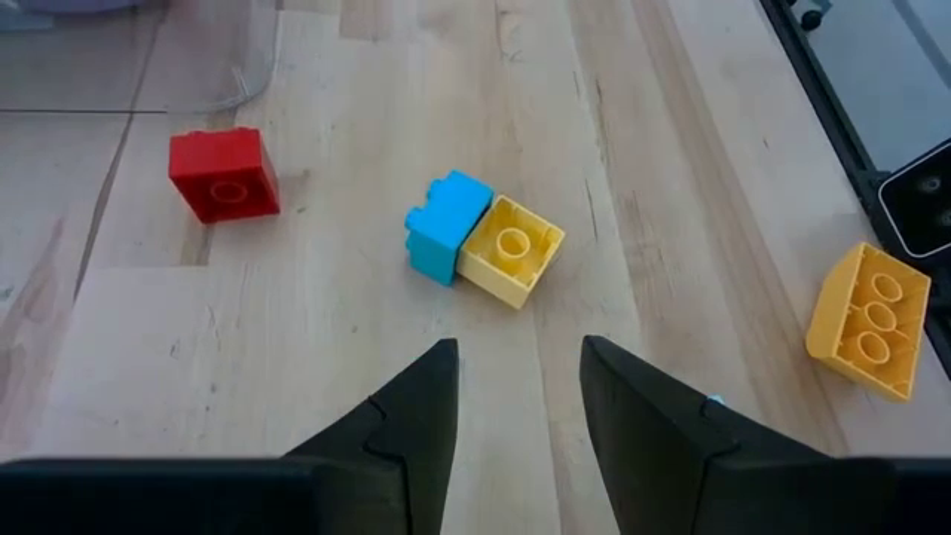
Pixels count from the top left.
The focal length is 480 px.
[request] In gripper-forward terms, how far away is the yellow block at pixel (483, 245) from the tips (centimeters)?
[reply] 8.2 centimeters.
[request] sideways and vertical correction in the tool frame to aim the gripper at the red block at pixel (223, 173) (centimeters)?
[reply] 10.5 centimeters left and 3.0 centimeters up.
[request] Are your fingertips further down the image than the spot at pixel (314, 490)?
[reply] No.
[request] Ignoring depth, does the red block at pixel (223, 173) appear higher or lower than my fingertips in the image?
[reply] Higher.
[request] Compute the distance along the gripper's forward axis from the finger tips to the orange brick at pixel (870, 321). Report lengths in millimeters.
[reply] 79 millimeters.
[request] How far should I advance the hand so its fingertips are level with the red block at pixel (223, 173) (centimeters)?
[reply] 8.2 centimeters.
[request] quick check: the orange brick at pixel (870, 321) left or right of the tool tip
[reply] Right.
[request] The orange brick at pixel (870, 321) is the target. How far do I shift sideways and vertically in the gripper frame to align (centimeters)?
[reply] 14.8 centimeters right and 2.9 centimeters down.
